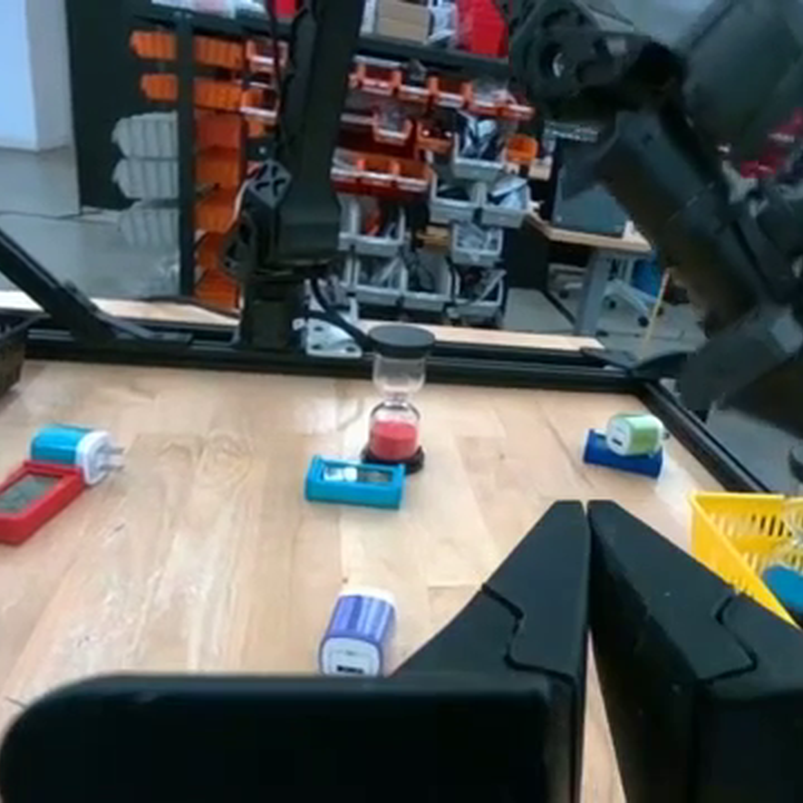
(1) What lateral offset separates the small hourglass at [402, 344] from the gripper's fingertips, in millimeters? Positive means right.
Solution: -88
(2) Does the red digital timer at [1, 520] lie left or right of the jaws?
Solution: left
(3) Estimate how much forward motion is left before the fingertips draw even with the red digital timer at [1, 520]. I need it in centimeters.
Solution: 23.8
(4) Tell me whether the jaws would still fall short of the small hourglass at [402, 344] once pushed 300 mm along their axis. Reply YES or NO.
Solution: YES
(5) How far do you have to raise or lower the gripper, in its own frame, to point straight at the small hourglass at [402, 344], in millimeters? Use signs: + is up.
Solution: -84
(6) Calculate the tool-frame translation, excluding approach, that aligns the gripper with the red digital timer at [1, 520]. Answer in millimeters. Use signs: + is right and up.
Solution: [-283, -137]
